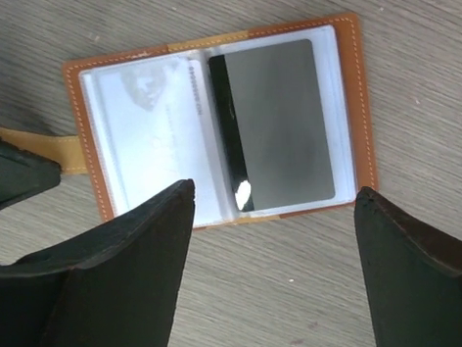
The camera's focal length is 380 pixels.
(1) what length is the card holder
Use a full sentence.
Solution: From one end to the other, the card holder is roughly 15.9 centimeters.
(2) Am I right that the card holder is wider than 20 centimeters? (Y/N)
Solution: N.
(3) what is distance of the card holder to the camera
Use a full sentence.
Solution: The depth of the card holder is 20.5 centimeters.
